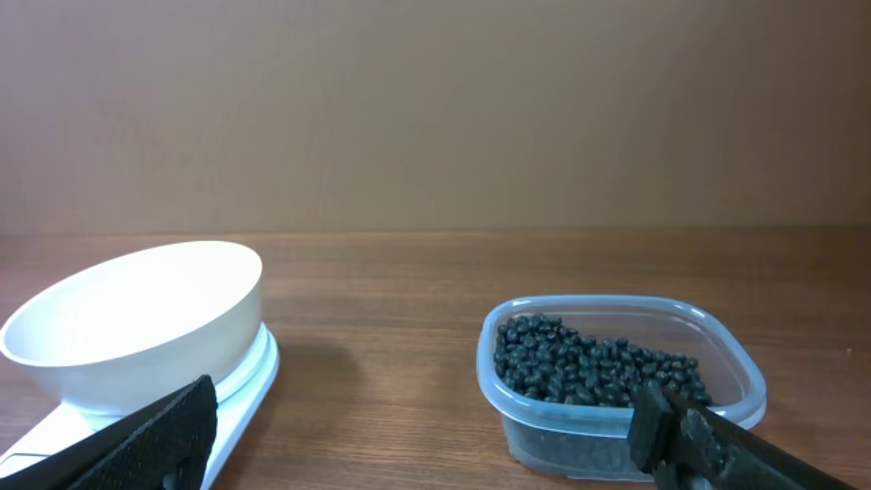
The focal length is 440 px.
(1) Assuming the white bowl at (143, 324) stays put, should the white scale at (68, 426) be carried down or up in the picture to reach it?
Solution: up
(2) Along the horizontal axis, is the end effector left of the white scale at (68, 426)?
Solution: No
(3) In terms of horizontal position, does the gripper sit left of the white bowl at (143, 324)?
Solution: No
